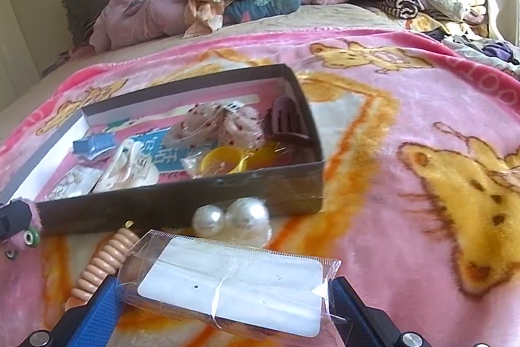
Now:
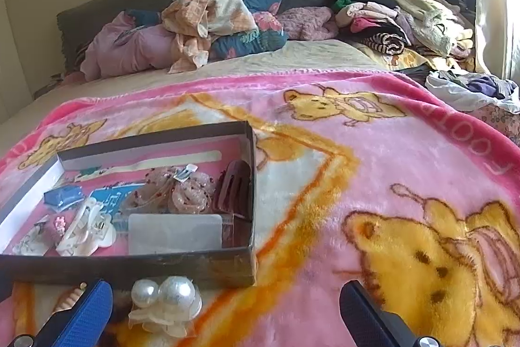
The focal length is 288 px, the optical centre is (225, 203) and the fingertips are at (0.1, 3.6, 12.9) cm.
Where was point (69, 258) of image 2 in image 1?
[114, 192]
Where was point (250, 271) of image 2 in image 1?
[321, 192]
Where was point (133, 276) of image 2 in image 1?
[191, 206]
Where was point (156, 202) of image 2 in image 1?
[204, 133]
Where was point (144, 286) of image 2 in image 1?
[208, 212]
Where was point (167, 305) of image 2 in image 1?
[238, 230]
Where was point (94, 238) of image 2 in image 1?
[136, 177]
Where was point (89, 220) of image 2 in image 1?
[131, 157]
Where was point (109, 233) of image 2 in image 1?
[151, 172]
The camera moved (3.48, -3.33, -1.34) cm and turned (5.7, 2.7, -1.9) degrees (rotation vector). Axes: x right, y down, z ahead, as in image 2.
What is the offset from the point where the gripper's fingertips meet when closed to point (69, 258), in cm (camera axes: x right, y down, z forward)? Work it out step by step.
In image 1: (114, 192)
Lens distortion: too large to triangulate
Depth ≈ 19.0 cm
Right of the camera ≈ -11.6 cm
Down from the camera ≈ 4.1 cm
Offset = (right, down, depth) - fingertips = (-11.6, 4.1, 19.0) - (0.1, 3.6, 12.9) = (-11.7, 0.5, 6.1) cm
Between the fingers? no
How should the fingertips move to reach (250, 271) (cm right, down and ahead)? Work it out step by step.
In image 1: (321, 192)
Lens distortion: small
Without the rotation = (321, 192) rotated by (-5.7, -2.7, 1.9) degrees = (306, 224)
Disparity in x = 306 - 250 = 56 px
Pixels from centre = 306 - 225 = 81 px
Depth = (focal length * move right - pixels from centre * move ahead) / disparity = (288 * 3.48 - 81 * (-1.34)) / 56 = (1002.24 - (-108.54)) / 56 = 1110.78 / 56 = 19.8 cm
Right of the camera = (x - centre x) * depth / focal length = (250 - 225) * 19.8 / 288 = 1.7 cm
Down from the camera = (y - centre y) * depth / focal length = (271 - 203) * 19.8 / 288 = 4.7 cm
Offset = (right, down, depth) - fingertips = (1.7, 4.7, 19.8) - (0.1, 3.6, 12.9) = (1.6, 1.1, 6.9) cm
Between the fingers? no
